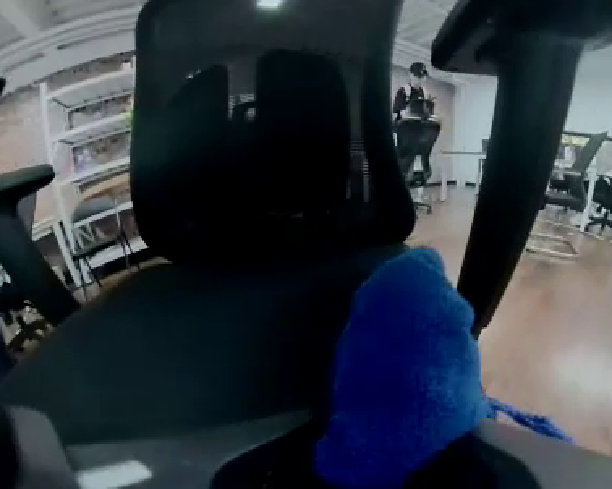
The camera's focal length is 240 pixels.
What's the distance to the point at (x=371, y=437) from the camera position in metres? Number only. 0.064
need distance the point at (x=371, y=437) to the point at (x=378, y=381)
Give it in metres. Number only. 0.020
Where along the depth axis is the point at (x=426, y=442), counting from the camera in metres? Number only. 0.056
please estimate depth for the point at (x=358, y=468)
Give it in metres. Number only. 0.061
